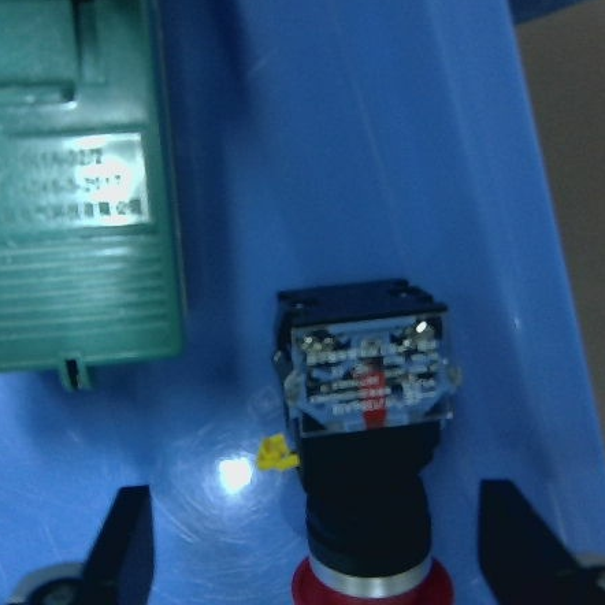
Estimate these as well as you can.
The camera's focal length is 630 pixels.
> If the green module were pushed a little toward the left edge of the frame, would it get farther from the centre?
Yes
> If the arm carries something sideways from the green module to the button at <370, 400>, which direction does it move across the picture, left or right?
Right
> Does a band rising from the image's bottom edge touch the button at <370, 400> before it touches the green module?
Yes
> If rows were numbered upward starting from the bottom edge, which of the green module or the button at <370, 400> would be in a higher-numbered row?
The green module
